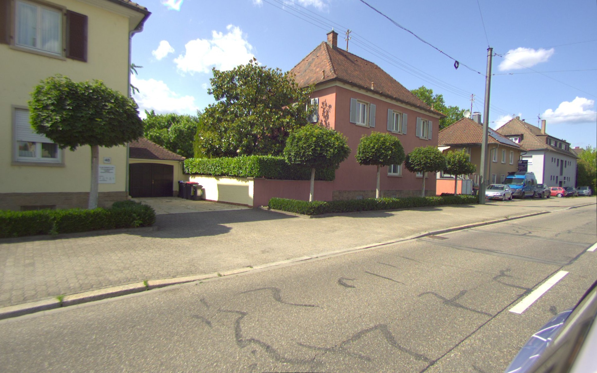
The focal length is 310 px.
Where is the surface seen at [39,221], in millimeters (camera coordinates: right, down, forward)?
(-5347, 777, 6486)

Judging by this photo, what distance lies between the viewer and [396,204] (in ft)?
50.2

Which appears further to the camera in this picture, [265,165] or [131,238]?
[265,165]

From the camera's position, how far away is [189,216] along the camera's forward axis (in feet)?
35.8

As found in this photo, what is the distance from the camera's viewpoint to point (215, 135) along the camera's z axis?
16.7 meters

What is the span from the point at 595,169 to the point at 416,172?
193ft

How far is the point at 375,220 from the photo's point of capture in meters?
11.1

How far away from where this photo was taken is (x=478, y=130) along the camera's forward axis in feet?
113

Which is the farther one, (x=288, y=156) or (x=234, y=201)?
(x=234, y=201)

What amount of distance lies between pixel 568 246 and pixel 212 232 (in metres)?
9.20

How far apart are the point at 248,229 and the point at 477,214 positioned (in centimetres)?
1131

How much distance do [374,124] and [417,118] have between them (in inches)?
212

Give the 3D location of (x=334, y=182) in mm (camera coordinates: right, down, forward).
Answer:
(2260, -35, 17437)

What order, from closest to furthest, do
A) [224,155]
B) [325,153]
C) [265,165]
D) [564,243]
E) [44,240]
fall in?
[44,240], [564,243], [325,153], [265,165], [224,155]

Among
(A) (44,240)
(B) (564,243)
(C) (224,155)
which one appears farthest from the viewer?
(C) (224,155)

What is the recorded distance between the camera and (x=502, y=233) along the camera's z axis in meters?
9.76

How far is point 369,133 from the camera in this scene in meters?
19.3

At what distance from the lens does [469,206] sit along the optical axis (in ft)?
61.3

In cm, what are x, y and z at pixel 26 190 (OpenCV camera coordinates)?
(-773, 21, 892)

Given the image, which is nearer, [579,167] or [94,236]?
[94,236]

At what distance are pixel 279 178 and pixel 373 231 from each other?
6.81 metres

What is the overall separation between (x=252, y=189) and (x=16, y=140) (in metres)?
8.13

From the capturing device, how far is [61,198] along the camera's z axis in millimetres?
9439
